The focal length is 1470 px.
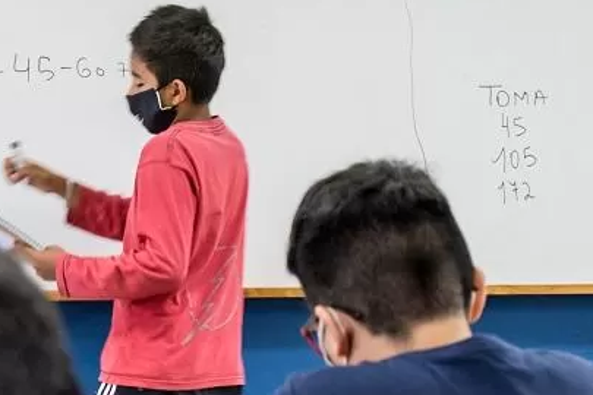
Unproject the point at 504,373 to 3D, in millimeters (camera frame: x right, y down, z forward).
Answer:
(212, 180, 1518)

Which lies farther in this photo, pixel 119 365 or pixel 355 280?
pixel 119 365

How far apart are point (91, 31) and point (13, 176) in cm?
42

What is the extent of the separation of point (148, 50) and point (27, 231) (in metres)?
0.68

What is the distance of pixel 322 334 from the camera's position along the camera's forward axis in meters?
1.70

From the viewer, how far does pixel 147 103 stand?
312 cm

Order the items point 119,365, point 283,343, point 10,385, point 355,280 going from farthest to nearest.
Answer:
point 283,343
point 119,365
point 355,280
point 10,385

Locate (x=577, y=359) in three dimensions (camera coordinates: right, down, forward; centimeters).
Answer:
(30, 17, 160)

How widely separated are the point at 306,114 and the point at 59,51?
62 centimetres

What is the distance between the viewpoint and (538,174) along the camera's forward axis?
12.1 feet

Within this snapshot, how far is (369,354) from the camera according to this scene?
1.67 metres

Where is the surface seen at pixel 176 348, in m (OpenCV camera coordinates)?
(-0.25, 0.31, 3.05)

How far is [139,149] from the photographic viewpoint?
3.56 meters

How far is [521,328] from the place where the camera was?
3.73m

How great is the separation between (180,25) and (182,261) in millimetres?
509

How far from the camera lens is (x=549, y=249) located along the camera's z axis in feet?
12.1

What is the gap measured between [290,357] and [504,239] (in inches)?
23.9

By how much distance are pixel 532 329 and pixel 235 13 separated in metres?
1.09

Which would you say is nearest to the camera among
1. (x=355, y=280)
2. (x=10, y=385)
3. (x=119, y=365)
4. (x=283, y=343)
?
(x=10, y=385)

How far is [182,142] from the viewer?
2930 millimetres

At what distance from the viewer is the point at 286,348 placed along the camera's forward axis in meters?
3.63

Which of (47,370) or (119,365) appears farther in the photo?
(119,365)

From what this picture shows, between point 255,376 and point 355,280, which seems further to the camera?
point 255,376
